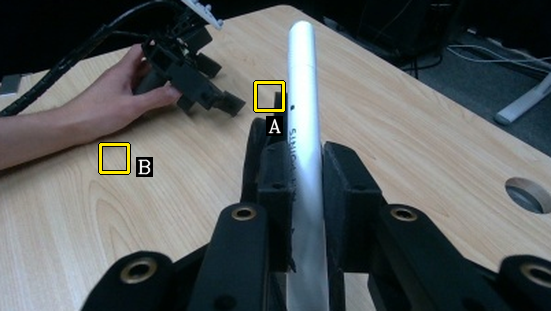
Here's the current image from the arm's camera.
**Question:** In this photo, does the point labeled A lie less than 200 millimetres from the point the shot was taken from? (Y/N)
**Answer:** N.

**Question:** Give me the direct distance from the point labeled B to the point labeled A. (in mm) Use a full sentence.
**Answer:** The straight-line distance between the point labeled B and the point labeled A is 218 millimetres.

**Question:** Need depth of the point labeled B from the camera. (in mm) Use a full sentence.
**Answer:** In camera coordinates, the point labeled B has a depth of 343 millimetres.

